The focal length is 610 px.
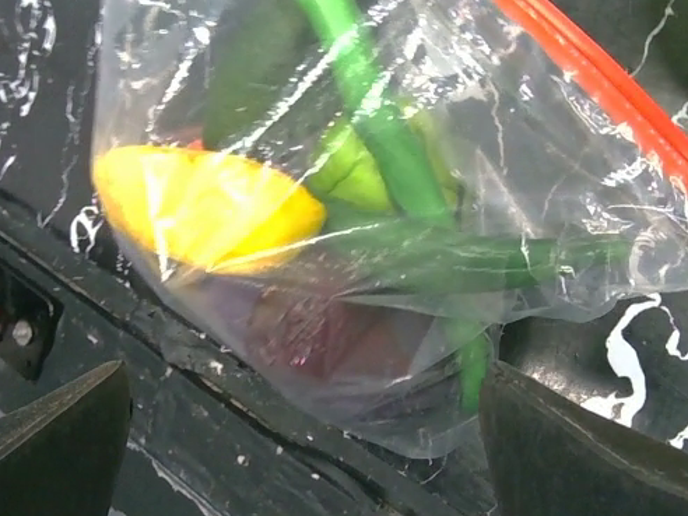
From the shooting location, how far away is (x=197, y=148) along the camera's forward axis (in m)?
0.226

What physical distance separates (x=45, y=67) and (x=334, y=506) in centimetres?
37.8

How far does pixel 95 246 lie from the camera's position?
42.4 centimetres

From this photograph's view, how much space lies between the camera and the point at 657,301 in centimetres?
26.4

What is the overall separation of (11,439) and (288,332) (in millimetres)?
142

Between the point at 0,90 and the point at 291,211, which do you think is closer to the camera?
the point at 291,211

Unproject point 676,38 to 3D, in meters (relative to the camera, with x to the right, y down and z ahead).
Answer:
(0.138, -0.091, 0.264)

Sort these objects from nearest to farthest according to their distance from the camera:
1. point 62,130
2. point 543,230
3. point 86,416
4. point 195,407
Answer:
1. point 86,416
2. point 543,230
3. point 195,407
4. point 62,130

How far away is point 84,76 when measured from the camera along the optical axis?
1.413 feet

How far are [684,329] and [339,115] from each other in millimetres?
171

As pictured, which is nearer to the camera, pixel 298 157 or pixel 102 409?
pixel 102 409

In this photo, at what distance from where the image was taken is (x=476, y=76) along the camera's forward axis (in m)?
0.215

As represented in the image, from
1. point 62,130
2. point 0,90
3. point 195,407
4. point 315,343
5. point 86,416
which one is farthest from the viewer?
point 0,90

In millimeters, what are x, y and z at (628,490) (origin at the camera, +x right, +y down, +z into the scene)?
(37, 30, 79)

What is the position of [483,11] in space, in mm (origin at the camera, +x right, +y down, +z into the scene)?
(46, -82, 210)

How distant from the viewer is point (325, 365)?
23.3 cm

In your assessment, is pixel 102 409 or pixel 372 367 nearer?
pixel 102 409

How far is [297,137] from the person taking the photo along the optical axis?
218 millimetres

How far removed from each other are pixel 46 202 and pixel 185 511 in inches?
9.87

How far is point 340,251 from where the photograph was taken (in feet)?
0.700

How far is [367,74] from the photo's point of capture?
21.3 cm

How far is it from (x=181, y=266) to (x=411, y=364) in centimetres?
9.3

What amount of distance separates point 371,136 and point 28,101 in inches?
14.25
